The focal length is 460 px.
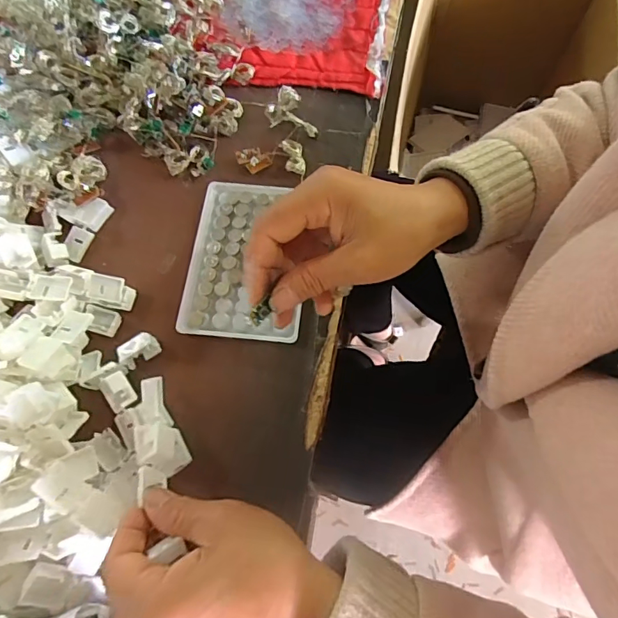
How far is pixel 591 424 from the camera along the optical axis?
0.763 feet

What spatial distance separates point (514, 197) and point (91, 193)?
338 millimetres

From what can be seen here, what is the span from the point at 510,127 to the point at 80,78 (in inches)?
14.72

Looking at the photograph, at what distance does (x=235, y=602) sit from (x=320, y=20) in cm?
46.2

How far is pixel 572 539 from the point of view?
0.232 meters

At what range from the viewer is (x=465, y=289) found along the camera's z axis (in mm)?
412

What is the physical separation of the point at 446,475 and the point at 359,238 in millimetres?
288

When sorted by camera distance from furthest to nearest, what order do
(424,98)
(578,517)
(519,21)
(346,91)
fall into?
(424,98), (519,21), (346,91), (578,517)

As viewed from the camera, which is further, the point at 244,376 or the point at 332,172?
the point at 244,376

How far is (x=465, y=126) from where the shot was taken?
3.519ft

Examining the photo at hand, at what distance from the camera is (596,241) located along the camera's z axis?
21.2 centimetres

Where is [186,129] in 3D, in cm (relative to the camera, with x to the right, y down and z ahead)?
(-10.6, -16.1, 40.7)

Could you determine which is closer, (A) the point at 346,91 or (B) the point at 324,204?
(B) the point at 324,204

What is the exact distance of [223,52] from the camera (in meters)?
0.412

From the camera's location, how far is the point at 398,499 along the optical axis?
468mm

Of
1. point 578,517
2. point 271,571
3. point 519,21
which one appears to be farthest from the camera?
point 519,21

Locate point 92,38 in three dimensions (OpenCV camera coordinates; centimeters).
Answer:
(-20.4, -26.1, 43.7)

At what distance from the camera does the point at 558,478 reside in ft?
0.808

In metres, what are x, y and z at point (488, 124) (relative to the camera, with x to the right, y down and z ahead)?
(0.455, -0.470, 1.065)

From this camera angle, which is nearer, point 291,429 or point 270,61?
point 291,429

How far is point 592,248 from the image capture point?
8.37 inches

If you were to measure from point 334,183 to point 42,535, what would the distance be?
0.927 feet

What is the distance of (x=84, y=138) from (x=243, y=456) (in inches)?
12.00
